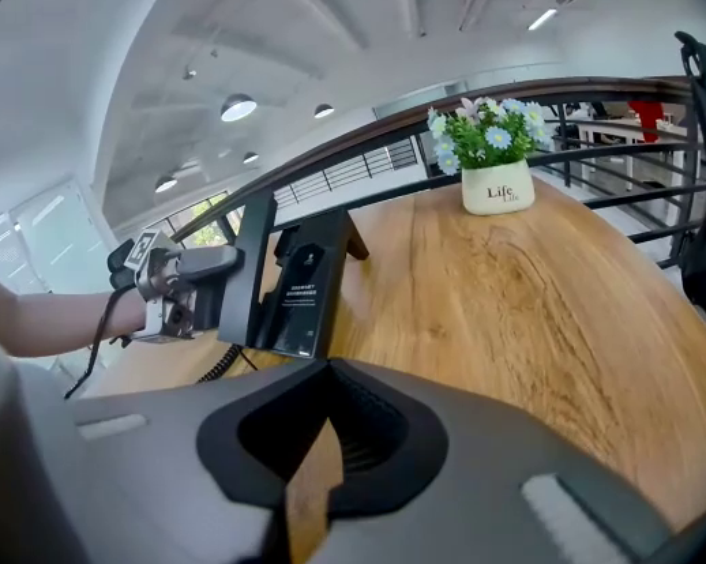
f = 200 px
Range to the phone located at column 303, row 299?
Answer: 0.213 metres
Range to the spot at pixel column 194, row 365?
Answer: 0.246 metres
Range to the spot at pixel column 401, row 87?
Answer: 3.533 metres
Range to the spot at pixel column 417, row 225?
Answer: 0.367 metres
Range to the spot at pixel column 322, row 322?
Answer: 0.192 metres
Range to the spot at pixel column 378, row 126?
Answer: 0.507 metres
